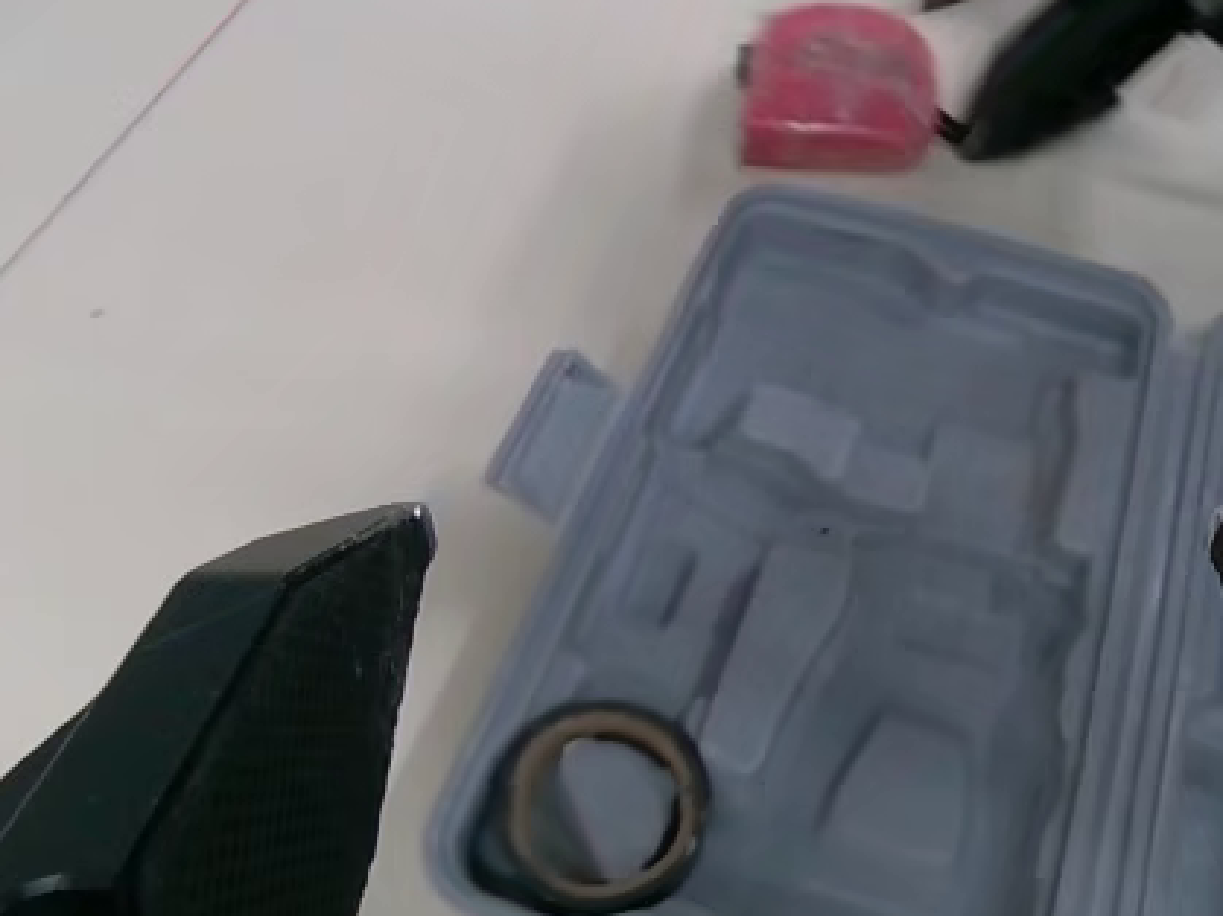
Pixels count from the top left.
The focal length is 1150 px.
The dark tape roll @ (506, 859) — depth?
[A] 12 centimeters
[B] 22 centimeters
[B]
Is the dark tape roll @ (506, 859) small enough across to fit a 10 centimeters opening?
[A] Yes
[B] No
[A]
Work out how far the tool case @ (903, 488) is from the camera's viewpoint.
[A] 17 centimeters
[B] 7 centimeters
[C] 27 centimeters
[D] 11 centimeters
[C]
